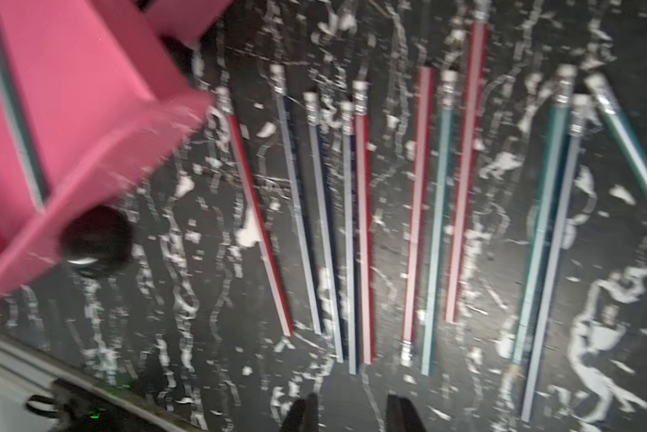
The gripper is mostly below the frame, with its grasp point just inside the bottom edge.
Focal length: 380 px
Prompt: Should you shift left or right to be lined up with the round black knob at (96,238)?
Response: Left

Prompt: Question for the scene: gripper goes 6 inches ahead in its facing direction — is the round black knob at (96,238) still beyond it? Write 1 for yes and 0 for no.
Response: 0

